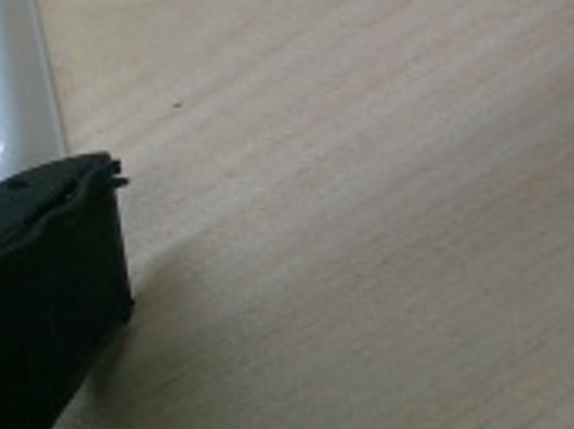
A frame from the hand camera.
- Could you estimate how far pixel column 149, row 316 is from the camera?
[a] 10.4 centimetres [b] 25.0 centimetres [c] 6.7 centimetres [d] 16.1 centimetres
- a
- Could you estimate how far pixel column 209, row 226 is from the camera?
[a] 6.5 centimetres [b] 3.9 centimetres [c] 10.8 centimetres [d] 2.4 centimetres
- c
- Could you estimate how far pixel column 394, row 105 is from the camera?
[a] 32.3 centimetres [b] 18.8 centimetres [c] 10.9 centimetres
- c
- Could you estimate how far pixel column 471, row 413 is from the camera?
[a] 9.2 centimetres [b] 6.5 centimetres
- a
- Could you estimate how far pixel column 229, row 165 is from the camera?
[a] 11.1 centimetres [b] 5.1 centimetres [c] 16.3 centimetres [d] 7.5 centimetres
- a
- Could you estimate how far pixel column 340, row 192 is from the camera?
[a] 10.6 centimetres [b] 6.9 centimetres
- a
